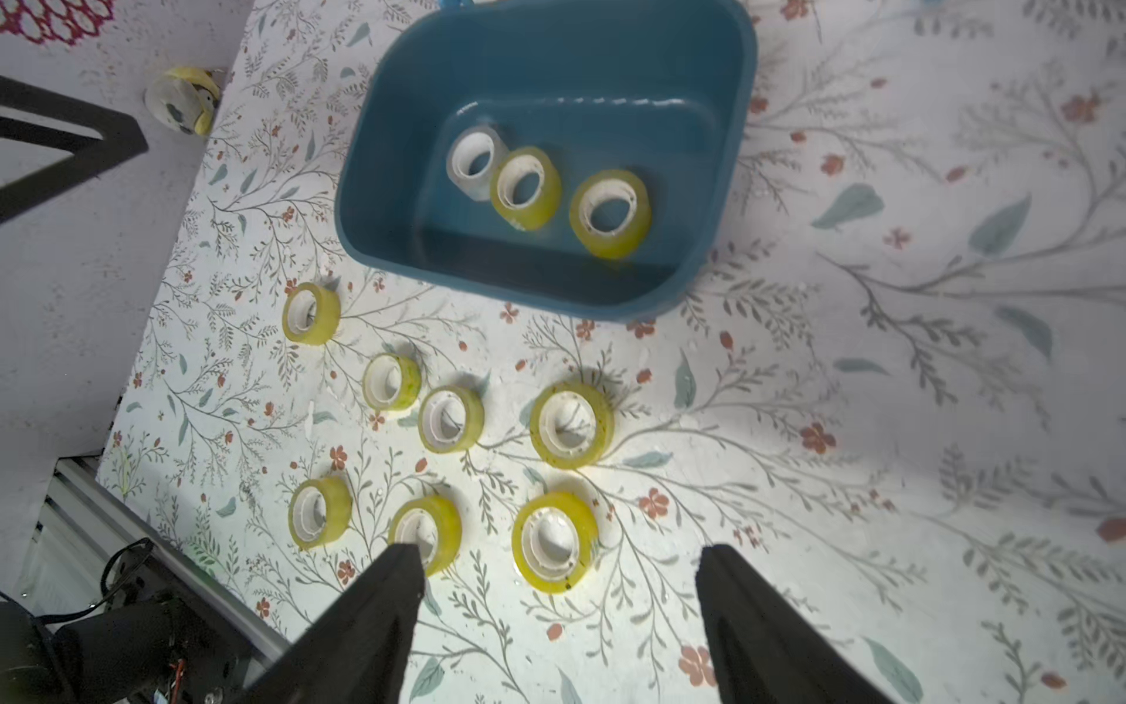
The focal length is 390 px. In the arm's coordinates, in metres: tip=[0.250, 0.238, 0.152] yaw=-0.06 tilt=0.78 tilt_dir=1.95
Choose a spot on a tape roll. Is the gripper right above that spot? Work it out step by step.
Tape roll: pixel (557, 526)
Where the gripper would land: (656, 498)
Error right in the image ~ -0.060 m
Error up in the image ~ -0.018 m
Image right, in the arm's axes = (cos(yaw), sin(yaw)) = (cos(-0.06), sin(-0.06)) = (0.998, -0.060)
Image up, in the arm's axes = (-sin(yaw), cos(yaw)) = (0.060, 0.998)
Move = error right * image right + error up * image up = -0.060 * (0.998, -0.060) + (-0.018) * (0.060, 0.998) = (-0.061, -0.014) m
Target = tip + move = (0.250, 0.238) + (-0.061, -0.014) = (0.189, 0.224) m
Distance to move = sqrt((-0.061)**2 + (-0.014)**2) = 0.063 m
Lined up (within 0.02 m)? 0.063 >= 0.02, so no
